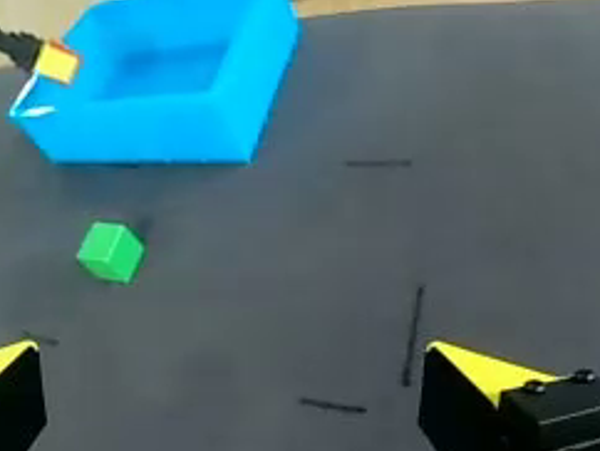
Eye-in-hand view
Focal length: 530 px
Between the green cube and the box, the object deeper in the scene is the box.
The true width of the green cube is 4.2 centimeters.
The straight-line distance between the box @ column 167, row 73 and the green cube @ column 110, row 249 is 22.5 centimeters.
